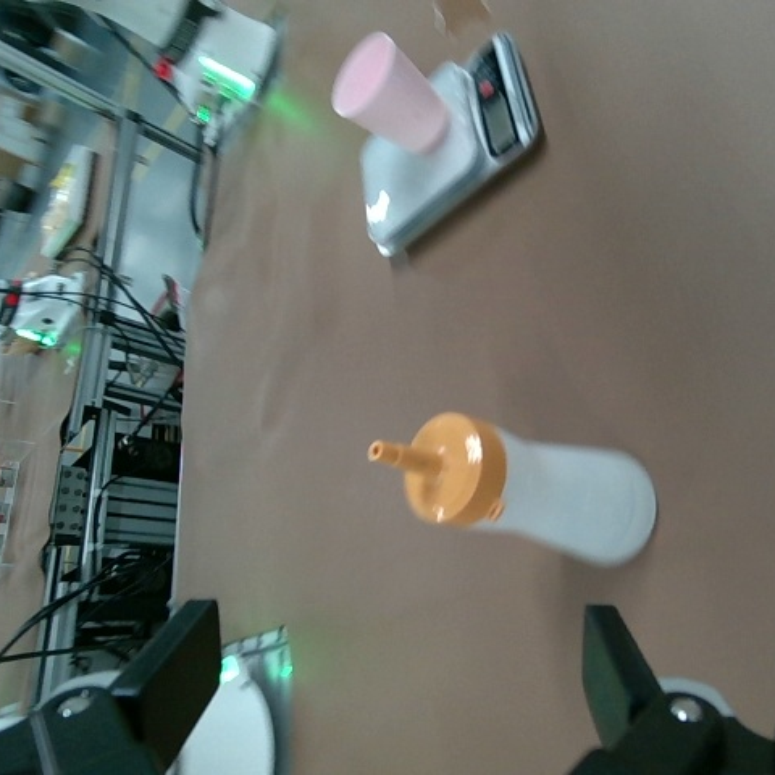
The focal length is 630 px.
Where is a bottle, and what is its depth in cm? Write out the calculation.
Position in the image: (582, 501)
Edge pixels: (500, 530), (523, 439)
Span in the image = √((523 − 500)² + (530 − 439)²) = 94 px
Actual span ≈ 4.8 cm
Distance from the camera = focal length × actual span / span in the image = 630 × 4.8 / 94 = 32.2 cm
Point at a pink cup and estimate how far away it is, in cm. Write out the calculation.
Position in the image: (381, 89)
Edge pixels: (347, 58), (433, 145)
Span in the image = √((433 − 347)² + (145 − 58)²) = 122 px
Actual span ≈ 10.8 cm
Distance from the camera = focal length × actual span / span in the image = 630 × 10.8 / 122 = 55.8 cm
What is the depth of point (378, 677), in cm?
52.0
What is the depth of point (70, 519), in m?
1.374
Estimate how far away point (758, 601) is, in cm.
33.5
